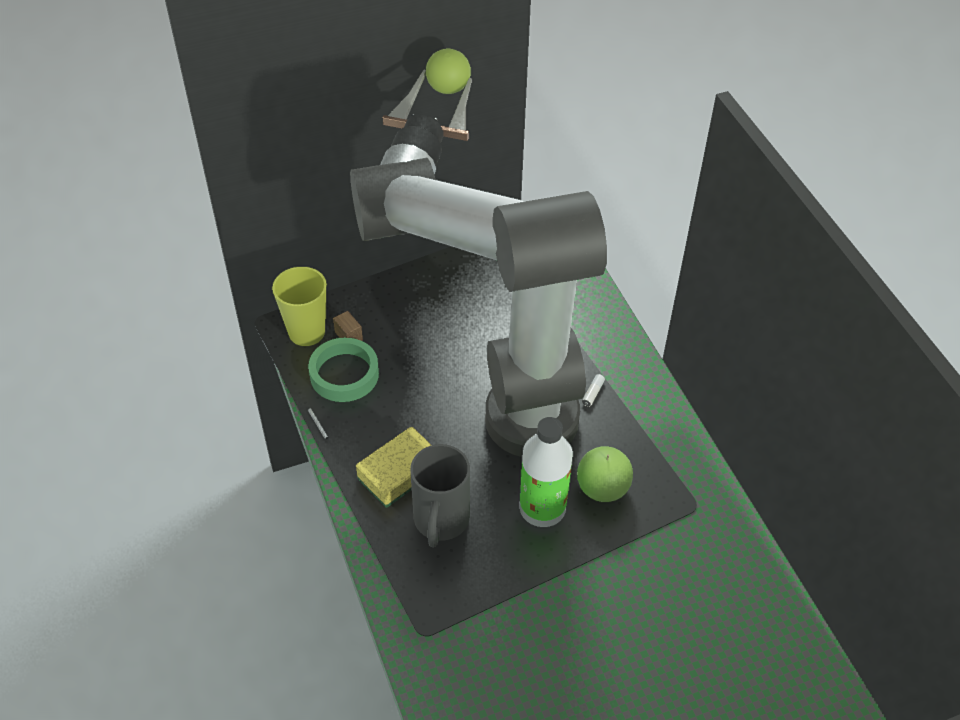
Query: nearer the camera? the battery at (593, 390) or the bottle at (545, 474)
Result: bottle
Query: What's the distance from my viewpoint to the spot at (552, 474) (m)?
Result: 1.4
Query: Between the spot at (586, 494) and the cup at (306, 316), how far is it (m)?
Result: 0.5
